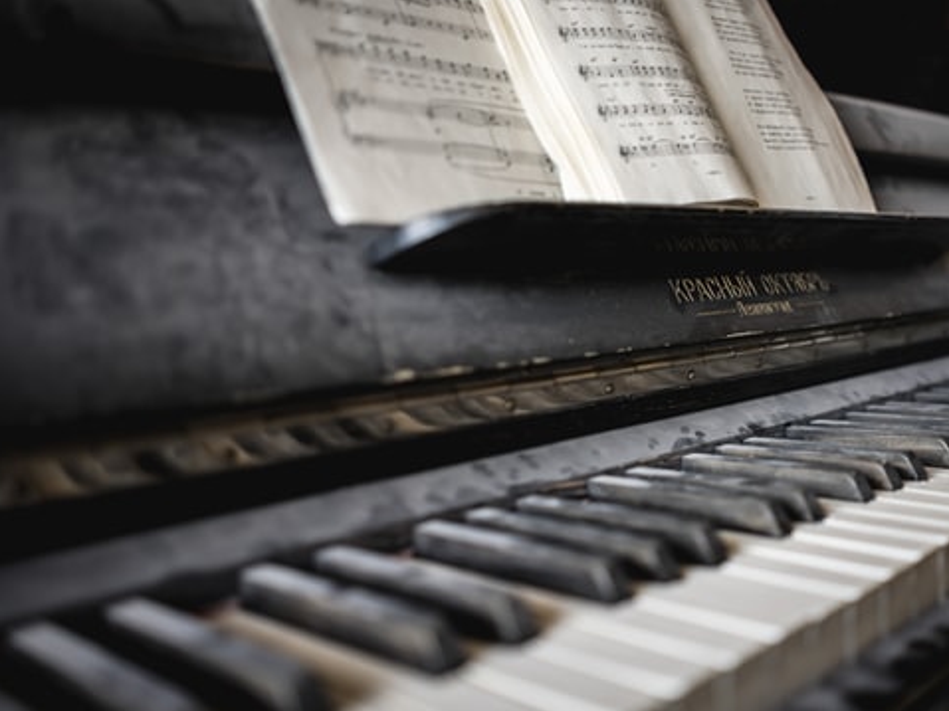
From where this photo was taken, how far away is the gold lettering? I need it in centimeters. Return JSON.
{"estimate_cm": 77.9}
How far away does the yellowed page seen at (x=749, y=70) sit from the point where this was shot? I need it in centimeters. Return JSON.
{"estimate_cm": 82.3}
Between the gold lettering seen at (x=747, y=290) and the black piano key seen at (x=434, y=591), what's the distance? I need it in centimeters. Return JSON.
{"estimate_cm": 36.3}
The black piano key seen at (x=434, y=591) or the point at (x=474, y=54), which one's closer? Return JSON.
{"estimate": "black piano key seen at (x=434, y=591)"}
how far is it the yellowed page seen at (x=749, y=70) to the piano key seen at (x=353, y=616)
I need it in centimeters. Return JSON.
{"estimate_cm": 48.0}
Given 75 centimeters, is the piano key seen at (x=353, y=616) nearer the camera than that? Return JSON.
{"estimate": true}
